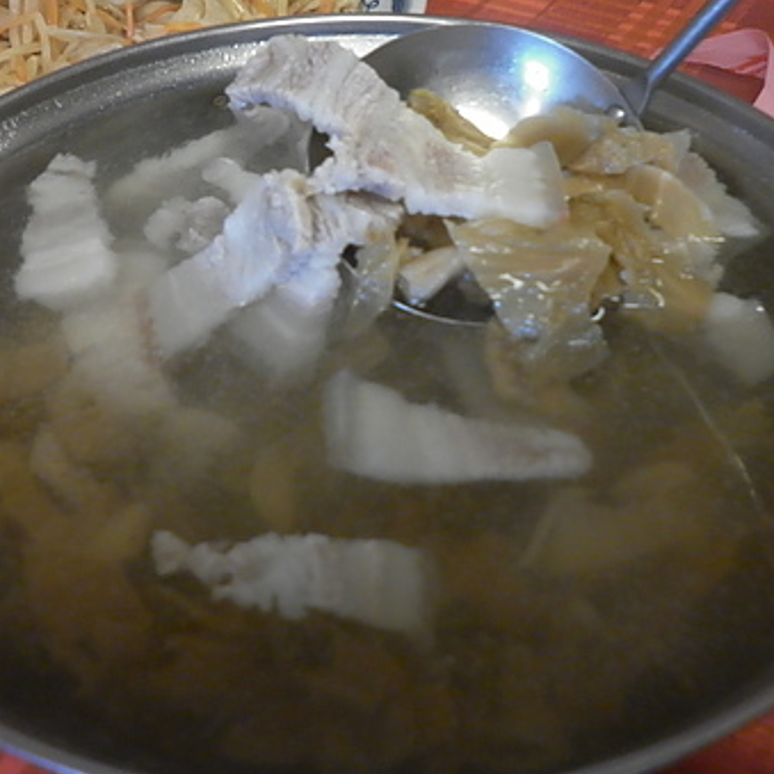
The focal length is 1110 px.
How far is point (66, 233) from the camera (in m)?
0.30
